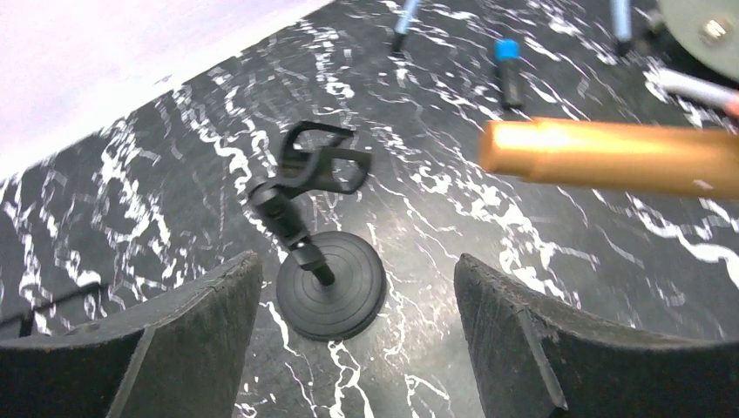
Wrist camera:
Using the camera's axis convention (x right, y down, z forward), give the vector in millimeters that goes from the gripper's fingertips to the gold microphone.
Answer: (141, -40, 14)
